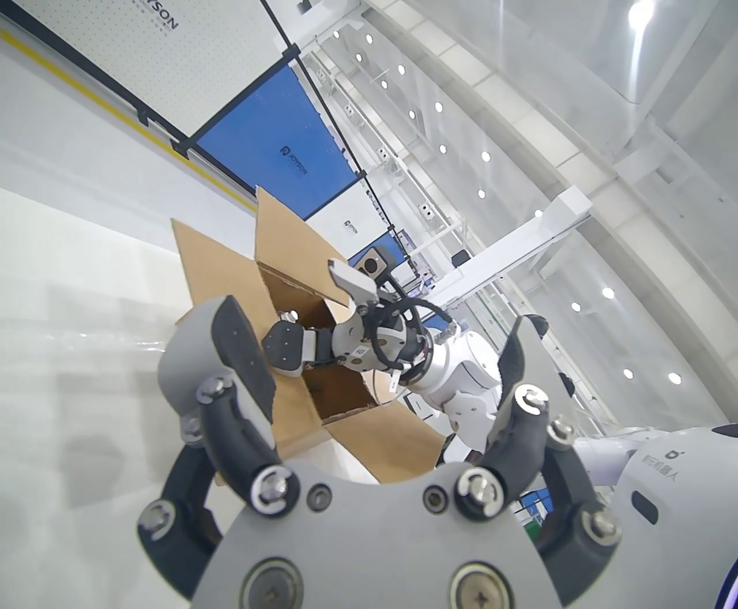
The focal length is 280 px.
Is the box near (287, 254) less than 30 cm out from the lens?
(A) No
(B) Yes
A

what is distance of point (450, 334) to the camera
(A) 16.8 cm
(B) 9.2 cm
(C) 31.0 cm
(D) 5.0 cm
C

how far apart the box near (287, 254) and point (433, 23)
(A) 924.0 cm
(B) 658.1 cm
B

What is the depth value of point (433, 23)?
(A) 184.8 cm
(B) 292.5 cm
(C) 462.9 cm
C

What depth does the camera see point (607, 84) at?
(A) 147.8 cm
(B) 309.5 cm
B

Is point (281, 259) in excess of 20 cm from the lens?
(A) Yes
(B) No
A

